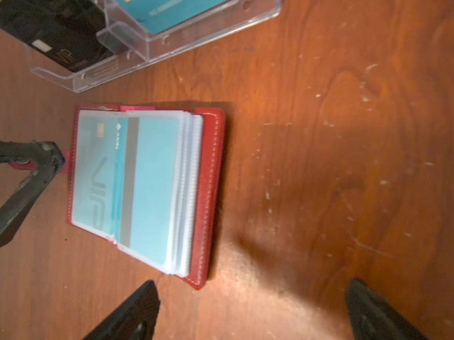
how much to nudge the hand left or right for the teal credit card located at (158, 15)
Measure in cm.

Left by 5.7 centimetres

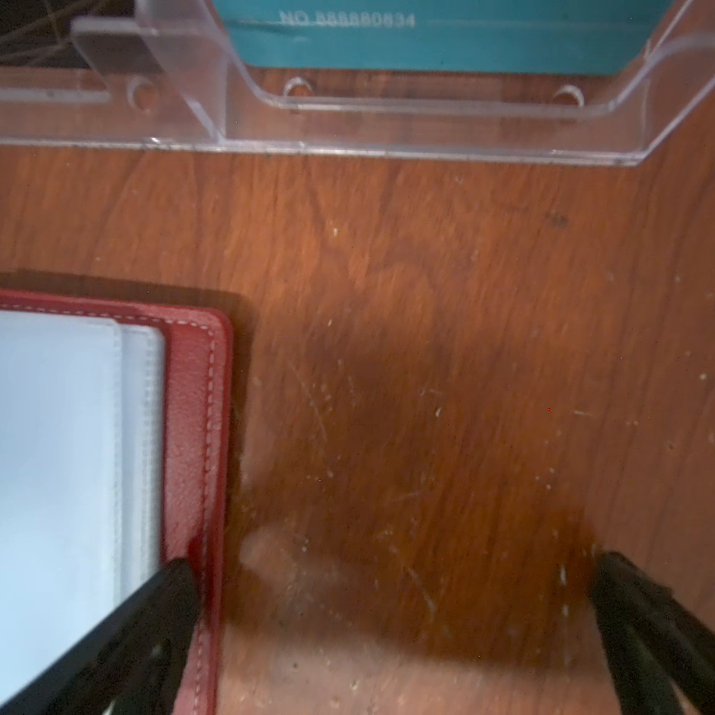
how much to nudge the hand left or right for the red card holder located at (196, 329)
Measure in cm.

Left by 4.4 centimetres

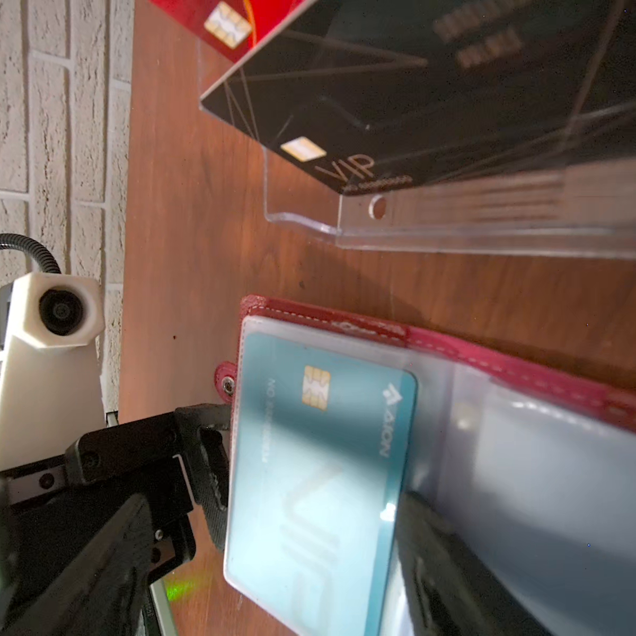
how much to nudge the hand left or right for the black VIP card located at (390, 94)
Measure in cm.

Right by 2.2 centimetres

